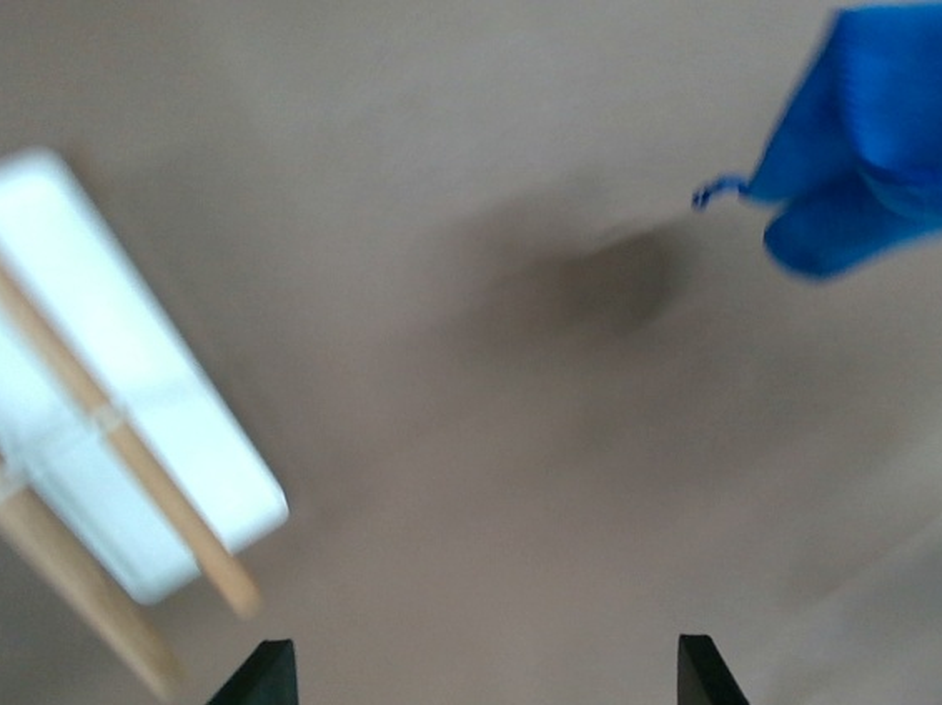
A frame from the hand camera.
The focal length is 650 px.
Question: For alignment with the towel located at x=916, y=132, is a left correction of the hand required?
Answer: no

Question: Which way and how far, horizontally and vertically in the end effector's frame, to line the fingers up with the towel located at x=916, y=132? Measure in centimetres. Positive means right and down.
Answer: 17.9, -17.2

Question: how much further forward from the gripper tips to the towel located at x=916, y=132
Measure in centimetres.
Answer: 13.2

